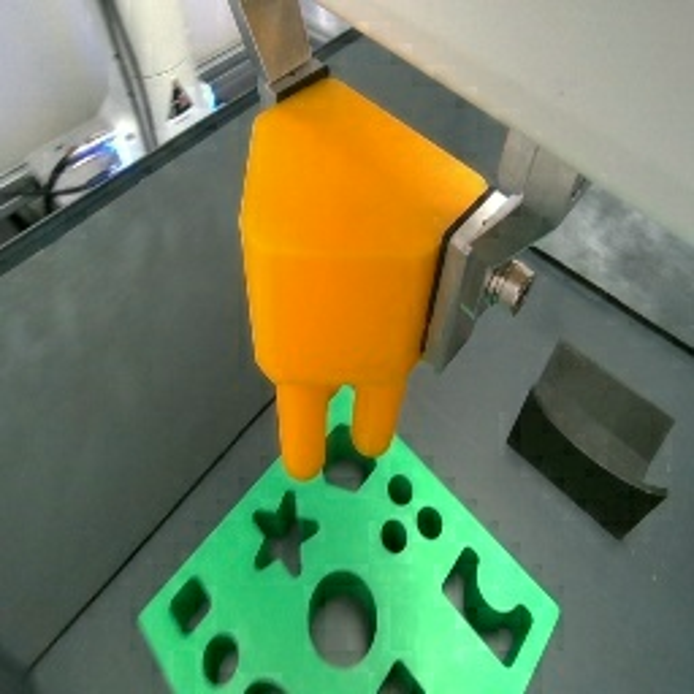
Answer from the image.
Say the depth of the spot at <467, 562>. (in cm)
Depth: 35.6 centimetres.
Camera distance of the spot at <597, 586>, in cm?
The camera is 37.6 centimetres from the spot at <597, 586>.
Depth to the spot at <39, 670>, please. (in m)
Approximately 0.346 metres.
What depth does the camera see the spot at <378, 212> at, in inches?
About 4.5 inches.
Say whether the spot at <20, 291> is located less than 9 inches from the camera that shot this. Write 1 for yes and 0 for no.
0
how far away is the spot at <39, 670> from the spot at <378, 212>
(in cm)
About 41.2 centimetres.
